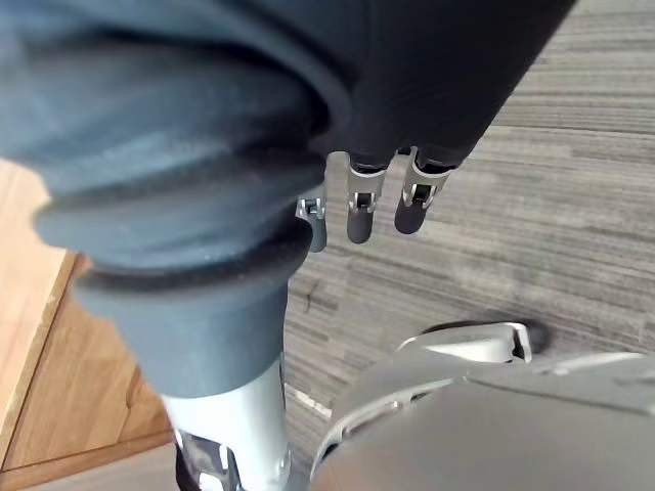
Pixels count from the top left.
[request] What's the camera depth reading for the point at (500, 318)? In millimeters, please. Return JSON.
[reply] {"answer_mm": 505}
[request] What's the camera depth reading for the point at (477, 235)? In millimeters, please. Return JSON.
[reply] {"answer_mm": 542}
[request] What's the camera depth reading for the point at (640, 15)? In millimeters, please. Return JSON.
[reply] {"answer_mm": 472}
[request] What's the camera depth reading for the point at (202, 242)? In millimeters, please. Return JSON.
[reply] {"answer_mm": 54}
